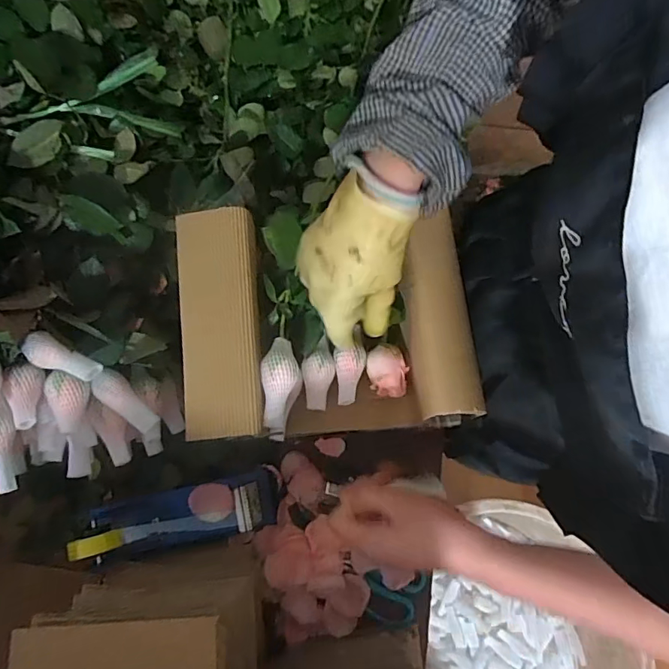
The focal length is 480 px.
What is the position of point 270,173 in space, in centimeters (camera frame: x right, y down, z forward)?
(-8.4, -21.1, 62.2)

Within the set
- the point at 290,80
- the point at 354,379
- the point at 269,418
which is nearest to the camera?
the point at 269,418

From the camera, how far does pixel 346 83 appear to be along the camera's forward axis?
0.621 meters

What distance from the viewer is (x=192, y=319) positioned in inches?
17.28

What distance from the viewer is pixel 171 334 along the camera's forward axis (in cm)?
53.5

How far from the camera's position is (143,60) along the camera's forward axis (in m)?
0.551

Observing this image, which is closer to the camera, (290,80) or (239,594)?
(239,594)

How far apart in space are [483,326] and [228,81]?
479 mm

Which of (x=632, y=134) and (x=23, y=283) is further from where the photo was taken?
(x=23, y=283)

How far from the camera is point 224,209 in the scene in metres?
0.450

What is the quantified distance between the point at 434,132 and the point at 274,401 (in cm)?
25.5

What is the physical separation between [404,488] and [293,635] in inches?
10.01

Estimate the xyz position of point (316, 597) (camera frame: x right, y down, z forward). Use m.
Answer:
(-0.020, 0.296, 0.534)

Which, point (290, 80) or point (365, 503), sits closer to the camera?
point (365, 503)

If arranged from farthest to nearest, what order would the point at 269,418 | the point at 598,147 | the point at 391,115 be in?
the point at 269,418 > the point at 391,115 > the point at 598,147

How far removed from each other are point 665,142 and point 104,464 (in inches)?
23.41

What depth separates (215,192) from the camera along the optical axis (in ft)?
1.931

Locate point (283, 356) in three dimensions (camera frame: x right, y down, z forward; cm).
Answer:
(-4.7, 2.0, 43.7)

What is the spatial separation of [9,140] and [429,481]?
1.761ft

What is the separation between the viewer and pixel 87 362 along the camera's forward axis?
40.7cm

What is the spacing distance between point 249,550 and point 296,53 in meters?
0.636

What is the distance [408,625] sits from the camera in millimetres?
525

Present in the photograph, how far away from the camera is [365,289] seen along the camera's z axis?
37.4cm
